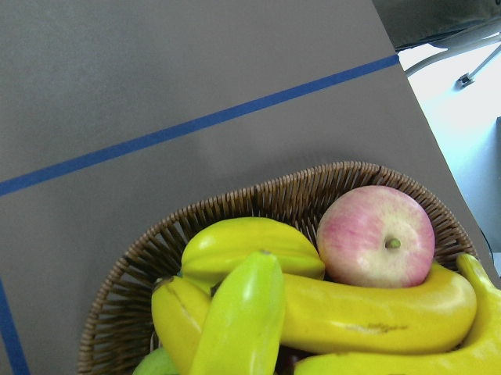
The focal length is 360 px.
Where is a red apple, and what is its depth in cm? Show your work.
Position in the image: (374, 233)
Opposite edges: (317, 236), (434, 236)
Apparent size = 434 - 317 = 117 px
Real size ≈ 8.0 cm
Distance from the camera = focal length * real size / apparent size = 360 * 8.0 / 117 = 24.6 cm
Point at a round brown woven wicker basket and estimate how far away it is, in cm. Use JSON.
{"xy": [115, 341], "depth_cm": 25.2}
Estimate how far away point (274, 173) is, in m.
0.320
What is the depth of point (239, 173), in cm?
31.4
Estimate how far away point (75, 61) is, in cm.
30.3
